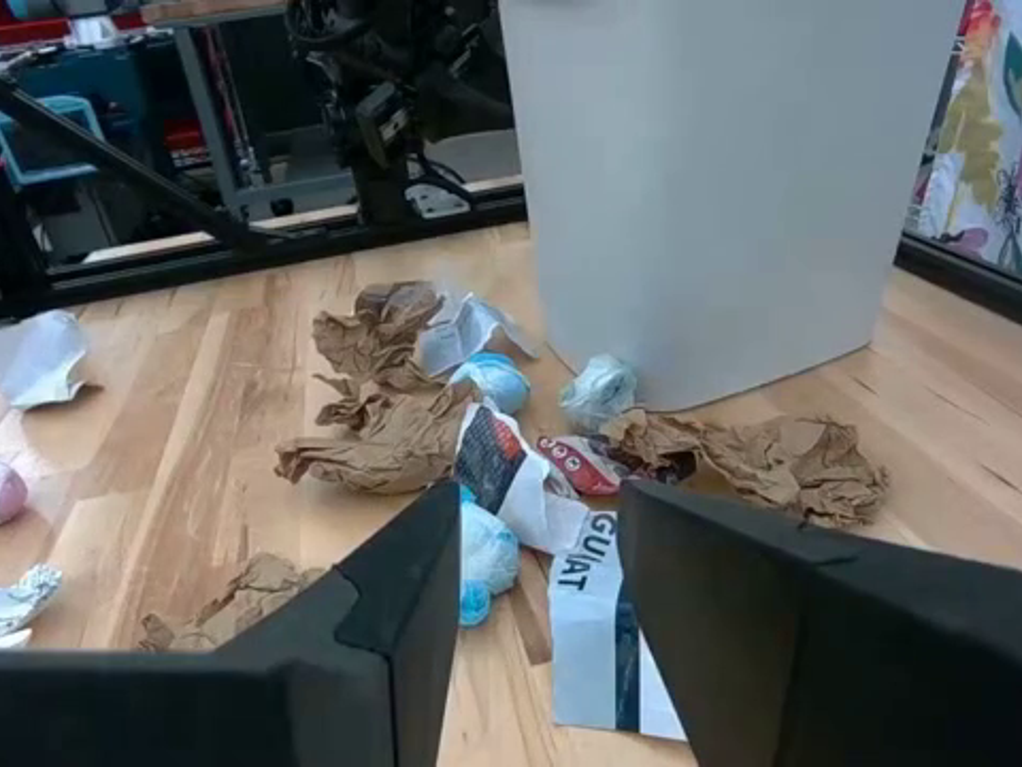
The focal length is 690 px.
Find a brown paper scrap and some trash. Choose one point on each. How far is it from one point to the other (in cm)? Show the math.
Brown paper scrap: at (795, 467), depth ~ 31.2 cm
Trash: at (33, 352), depth ~ 53.4 cm
Gap in the image plane ~ 49.3 cm
Depth gap = 53.4 - 31.2 = 22.2 cm
Total distance = sqrt(gap in the image plane**2 + depth gap**2) = sqrt(49.3**2 + 22.2**2) = 54.1 cm
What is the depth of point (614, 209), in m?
0.343
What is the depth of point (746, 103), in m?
0.306
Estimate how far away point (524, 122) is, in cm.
40.1
